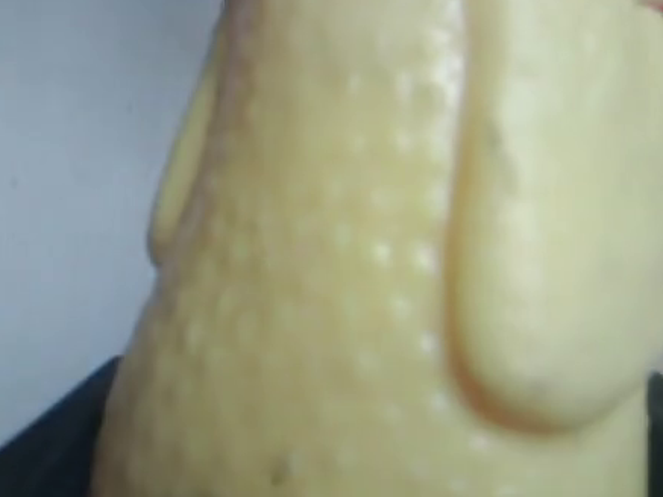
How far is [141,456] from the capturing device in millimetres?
78

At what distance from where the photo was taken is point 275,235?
0.236ft

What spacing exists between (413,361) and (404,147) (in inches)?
0.78

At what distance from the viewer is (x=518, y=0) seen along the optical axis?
6.9 centimetres

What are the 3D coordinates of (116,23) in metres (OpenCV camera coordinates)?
(-0.069, -0.072, 0.239)

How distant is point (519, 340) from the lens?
0.218 feet

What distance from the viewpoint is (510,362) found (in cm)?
6.6

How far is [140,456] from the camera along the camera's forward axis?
7.9 centimetres

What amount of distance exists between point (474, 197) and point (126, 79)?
0.202 meters

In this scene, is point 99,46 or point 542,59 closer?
point 542,59

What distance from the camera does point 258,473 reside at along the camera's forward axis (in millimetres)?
70

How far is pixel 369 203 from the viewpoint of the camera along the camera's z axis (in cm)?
6.9

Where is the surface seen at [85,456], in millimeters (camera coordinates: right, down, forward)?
(-30, 25, 94)

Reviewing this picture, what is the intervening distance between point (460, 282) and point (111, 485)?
45 millimetres

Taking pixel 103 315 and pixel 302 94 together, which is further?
pixel 103 315

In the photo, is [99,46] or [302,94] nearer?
[302,94]

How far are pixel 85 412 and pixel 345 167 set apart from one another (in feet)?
0.172

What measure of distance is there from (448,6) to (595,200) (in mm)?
23

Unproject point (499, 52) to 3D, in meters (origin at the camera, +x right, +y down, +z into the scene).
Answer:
(0.016, -0.018, 0.068)

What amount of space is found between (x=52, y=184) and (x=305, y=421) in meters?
0.201

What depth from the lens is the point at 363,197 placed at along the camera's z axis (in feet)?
0.228
